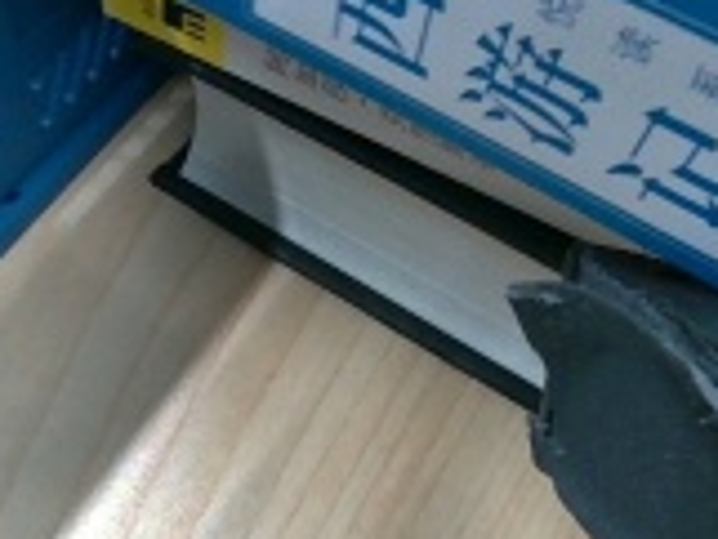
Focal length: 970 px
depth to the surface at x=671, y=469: 3.4 inches
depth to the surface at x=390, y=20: 4.0 inches
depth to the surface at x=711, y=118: 3.4 inches
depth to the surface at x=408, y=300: 6.3 inches
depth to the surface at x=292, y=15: 4.2 inches
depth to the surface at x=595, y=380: 3.8 inches
